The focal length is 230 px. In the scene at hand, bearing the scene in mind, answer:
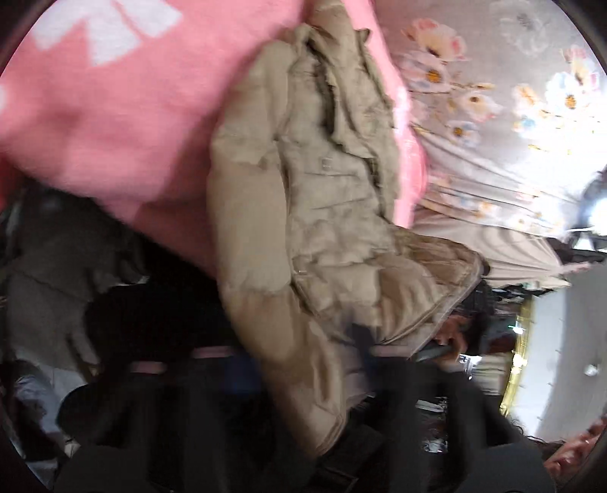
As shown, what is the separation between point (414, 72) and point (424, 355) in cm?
92.6

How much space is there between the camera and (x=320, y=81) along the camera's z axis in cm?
19.6

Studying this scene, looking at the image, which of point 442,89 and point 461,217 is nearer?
point 442,89

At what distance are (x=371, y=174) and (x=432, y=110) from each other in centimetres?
79.1

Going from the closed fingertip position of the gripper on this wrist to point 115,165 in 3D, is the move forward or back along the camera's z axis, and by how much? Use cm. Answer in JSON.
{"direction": "back", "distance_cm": 4.2}

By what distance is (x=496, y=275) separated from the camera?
1157 mm

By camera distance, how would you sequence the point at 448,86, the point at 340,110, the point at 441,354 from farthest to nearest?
the point at 448,86 > the point at 441,354 > the point at 340,110

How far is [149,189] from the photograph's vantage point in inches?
4.27

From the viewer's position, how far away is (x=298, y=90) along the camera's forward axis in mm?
180

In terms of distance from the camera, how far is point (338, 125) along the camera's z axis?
21.9 cm

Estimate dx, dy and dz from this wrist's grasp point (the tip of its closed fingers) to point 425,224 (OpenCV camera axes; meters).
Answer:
(0.716, -0.166, 1.107)

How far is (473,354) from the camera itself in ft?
0.94

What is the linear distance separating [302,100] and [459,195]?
1.21 metres

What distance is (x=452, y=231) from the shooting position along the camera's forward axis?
1.15m

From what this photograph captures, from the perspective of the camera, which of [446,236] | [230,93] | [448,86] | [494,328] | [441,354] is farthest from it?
[446,236]

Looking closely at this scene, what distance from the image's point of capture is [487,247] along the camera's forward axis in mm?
1082

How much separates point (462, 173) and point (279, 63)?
1.18 metres

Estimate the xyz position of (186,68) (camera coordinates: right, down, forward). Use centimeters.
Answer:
(-7.4, -11.4, 10.2)

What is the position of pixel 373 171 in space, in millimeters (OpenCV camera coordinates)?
(103, -110, 321)

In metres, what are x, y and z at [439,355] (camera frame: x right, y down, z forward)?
(0.239, 0.190, 0.325)

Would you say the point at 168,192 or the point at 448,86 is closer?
the point at 168,192

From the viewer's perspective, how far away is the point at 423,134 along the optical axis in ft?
2.95

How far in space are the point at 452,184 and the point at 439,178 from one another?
8.2 cm

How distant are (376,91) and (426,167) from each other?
916 mm

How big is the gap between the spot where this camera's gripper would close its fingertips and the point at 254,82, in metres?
0.15

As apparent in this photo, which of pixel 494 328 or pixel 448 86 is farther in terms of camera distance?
pixel 448 86

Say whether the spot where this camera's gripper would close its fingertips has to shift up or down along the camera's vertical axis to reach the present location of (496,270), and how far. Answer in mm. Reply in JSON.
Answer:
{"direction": "down", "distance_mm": 124}
